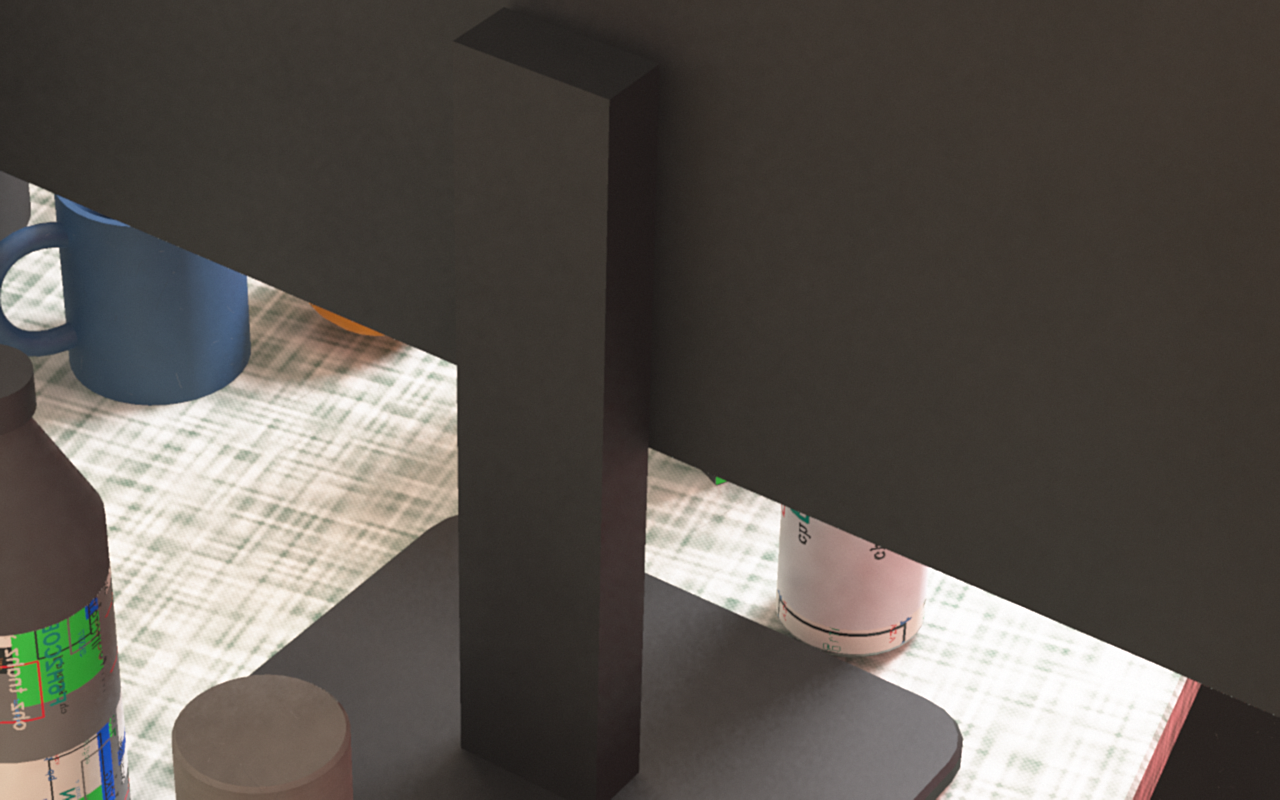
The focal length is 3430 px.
<question>Is the spot at pixel <762, 442> nearer than 500 mm to the camera or not?</question>
<answer>No</answer>
<question>Is the spot at pixel <216, 273> nearer than 800 mm to the camera or not?</question>
<answer>No</answer>
<question>Is the spot at pixel <214, 527> nearer than 700 mm to the camera or not?</question>
<answer>No</answer>
<question>Is the spot at pixel <182, 199> nearer than 480 mm to the camera or not?</question>
<answer>No</answer>
<question>Is the spot at pixel <707, 797> nearer than 500 mm to the camera or not?</question>
<answer>No</answer>
<question>Is the spot at pixel <400, 194> nearer than 500 mm to the camera or not?</question>
<answer>No</answer>
<question>Report the depth value at the spot at pixel <657, 35>.</question>
<answer>Roughly 976 mm</answer>
